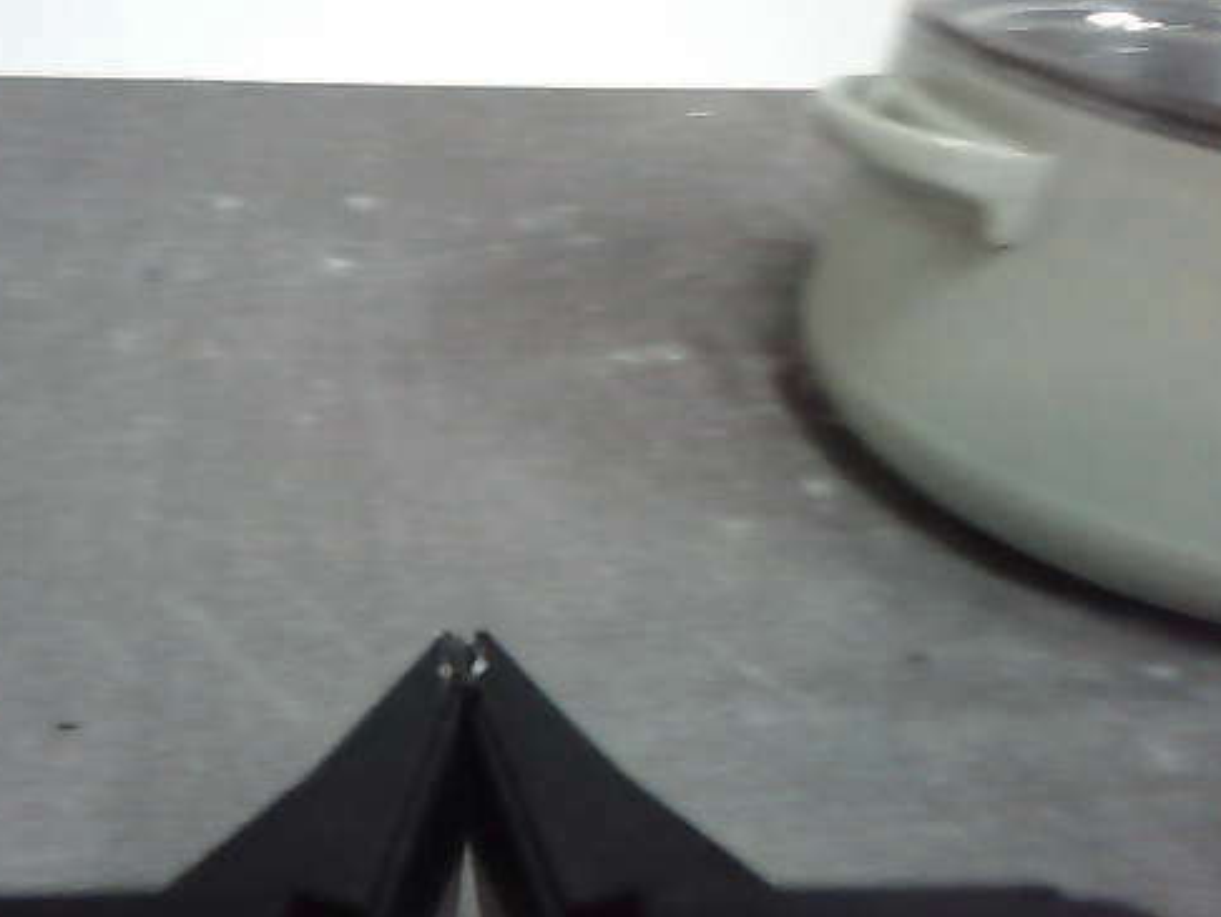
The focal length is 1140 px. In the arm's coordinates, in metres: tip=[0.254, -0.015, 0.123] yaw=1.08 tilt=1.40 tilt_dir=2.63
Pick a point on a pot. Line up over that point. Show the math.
Pot: at (1028, 290)
Where the gripper would land: below the image
Offset right in the image ≈ 0.149 m
Offset up in the image ≈ 0.174 m
Image right, in the arm's axes = (cos(yaw), sin(yaw)) = (cos(1.08), sin(1.08)) = (0.471, 0.882)
Image up, in the arm's axes = (-sin(yaw), cos(yaw)) = (-0.882, 0.471)
Move = offset right * image right + offset up * image up = 0.149 * (0.471, 0.882) + 0.174 * (-0.882, 0.471) = (-0.083, 0.213) m
Goal = tip + move = (0.254, -0.015) + (-0.083, 0.213) = (0.171, 0.198) m
Distance to move = sqrt((-0.083)^2 + 0.213^2) = 0.229 m
Already lined up (within 0.02 m)? 0.229 >= 0.02, so no
